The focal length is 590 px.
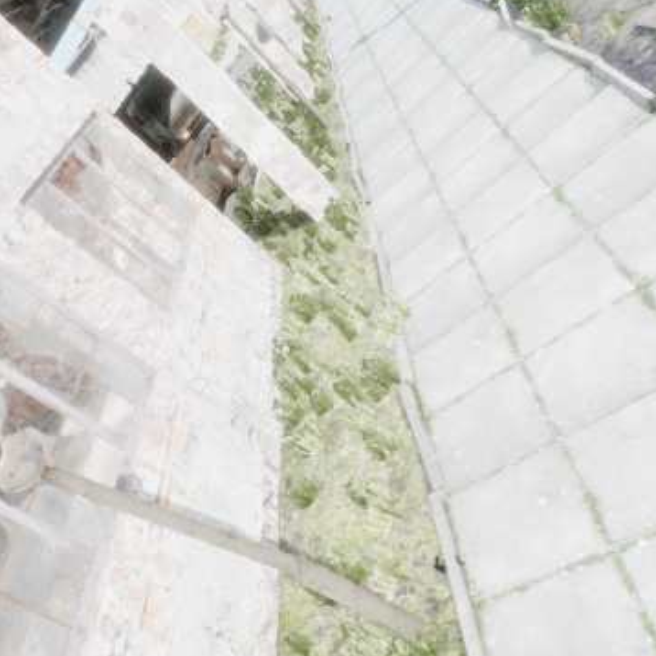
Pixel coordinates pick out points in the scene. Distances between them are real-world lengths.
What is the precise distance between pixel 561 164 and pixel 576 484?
392cm

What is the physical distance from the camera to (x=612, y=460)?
429cm

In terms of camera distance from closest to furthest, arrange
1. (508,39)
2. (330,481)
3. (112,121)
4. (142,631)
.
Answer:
(142,631), (330,481), (112,121), (508,39)

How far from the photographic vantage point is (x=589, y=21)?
8743 mm

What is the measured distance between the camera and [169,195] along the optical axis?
10130 millimetres

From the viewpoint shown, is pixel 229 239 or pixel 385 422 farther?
pixel 229 239

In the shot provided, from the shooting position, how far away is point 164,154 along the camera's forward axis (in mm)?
30169

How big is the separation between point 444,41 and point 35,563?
11688 mm

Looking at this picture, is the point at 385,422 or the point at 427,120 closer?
the point at 385,422

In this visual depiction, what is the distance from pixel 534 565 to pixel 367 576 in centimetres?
148

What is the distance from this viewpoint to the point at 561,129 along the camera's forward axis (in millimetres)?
7483

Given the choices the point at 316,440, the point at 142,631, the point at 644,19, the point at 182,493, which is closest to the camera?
the point at 142,631

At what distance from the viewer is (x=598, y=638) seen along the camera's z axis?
3564 mm

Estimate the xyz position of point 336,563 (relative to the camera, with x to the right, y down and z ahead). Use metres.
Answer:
(0.07, 2.21, 5.30)

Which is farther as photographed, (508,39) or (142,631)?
(508,39)

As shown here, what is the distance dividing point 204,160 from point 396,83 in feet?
19.4

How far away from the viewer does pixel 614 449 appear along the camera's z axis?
4.33m

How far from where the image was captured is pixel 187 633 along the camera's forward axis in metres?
4.45

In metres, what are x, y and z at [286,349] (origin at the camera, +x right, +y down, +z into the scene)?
(-0.64, 0.34, 8.48)

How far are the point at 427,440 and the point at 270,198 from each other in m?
10.4

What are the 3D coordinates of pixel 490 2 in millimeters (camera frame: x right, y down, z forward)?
(2549, -5319, 11502)

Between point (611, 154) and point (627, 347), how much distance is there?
99.4 inches

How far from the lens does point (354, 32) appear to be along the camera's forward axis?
1885 centimetres
